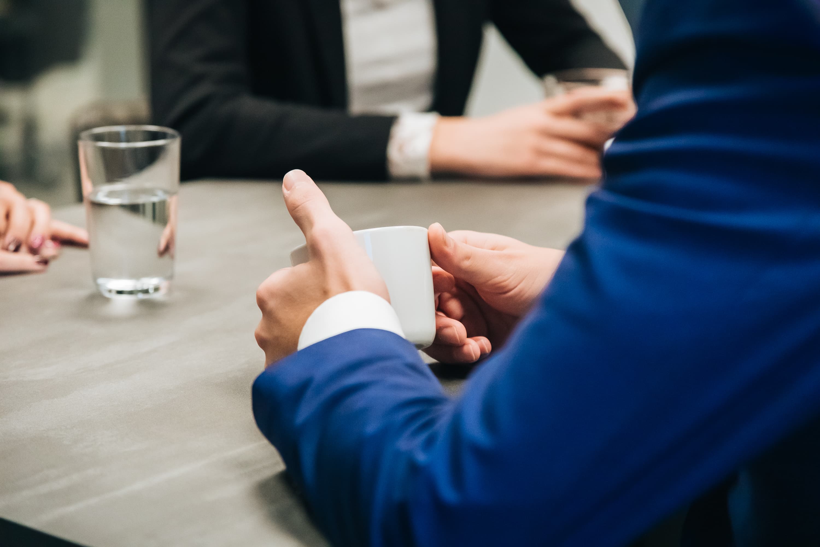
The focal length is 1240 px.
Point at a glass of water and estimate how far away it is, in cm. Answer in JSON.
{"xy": [131, 207], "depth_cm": 94.1}
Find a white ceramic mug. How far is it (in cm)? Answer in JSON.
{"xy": [400, 275], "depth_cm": 74.8}
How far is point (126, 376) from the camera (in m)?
0.77
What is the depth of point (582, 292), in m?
0.57
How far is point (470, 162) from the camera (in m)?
1.41
